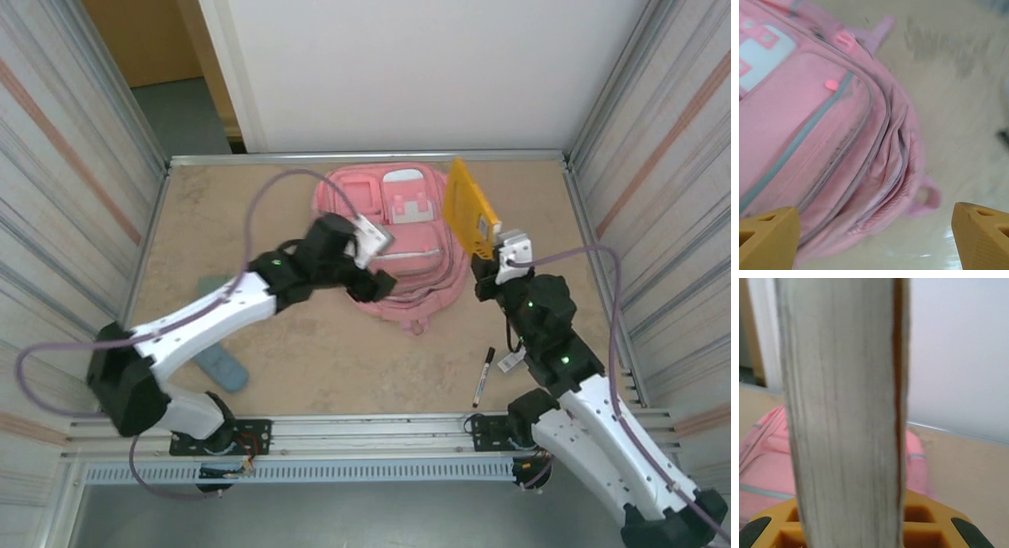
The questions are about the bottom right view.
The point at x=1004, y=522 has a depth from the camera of 40 centimetres.
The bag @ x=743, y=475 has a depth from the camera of 36 centimetres.
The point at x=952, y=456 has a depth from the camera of 54 centimetres.
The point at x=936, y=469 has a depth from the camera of 50 centimetres.
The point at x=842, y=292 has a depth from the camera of 4 centimetres.
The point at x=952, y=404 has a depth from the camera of 67 centimetres.
